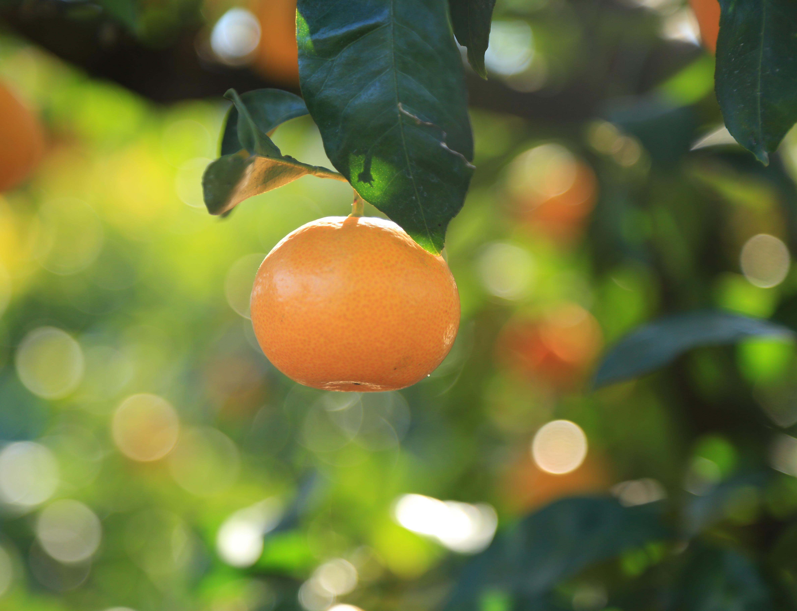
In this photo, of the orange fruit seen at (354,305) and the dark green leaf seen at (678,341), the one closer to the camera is the orange fruit.
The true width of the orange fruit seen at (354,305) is 6.2 cm.
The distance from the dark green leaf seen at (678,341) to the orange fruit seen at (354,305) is 17.8 cm.
